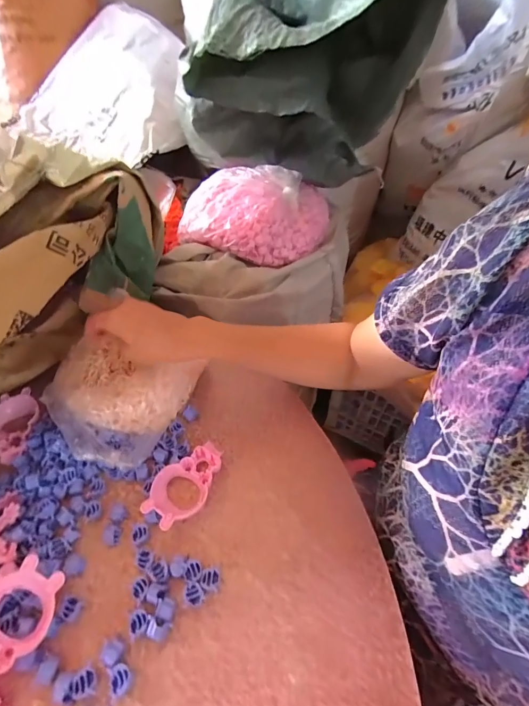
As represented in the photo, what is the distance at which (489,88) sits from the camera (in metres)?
0.81

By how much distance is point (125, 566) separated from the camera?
0.34 metres

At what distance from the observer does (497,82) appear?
0.78m

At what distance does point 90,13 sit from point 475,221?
150.8 centimetres

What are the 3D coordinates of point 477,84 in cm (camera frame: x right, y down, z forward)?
(49.8, -64.2, 85.3)

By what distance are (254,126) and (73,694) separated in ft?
2.88

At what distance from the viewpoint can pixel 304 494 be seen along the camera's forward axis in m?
0.39

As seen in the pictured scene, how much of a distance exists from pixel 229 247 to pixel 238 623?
20.87 inches

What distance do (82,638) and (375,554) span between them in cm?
28.2

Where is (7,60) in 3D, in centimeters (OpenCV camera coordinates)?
(-79.9, -90.4, 96.0)

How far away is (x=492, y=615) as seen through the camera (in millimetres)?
253

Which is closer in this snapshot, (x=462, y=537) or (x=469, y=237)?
(x=469, y=237)

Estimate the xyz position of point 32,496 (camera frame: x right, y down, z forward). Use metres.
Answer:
(-0.264, 0.161, 0.365)

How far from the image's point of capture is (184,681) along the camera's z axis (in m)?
0.28

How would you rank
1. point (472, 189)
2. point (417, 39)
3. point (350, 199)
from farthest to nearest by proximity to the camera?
1. point (350, 199)
2. point (472, 189)
3. point (417, 39)

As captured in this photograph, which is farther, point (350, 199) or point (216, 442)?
point (350, 199)

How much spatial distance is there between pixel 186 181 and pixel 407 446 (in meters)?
0.90

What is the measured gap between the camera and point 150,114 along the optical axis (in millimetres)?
816

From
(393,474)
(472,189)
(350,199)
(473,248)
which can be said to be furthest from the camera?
(350,199)

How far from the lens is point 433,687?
1.042 feet

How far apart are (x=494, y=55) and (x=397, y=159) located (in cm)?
26.3

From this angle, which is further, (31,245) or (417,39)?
(417,39)

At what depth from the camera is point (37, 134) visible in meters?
0.92
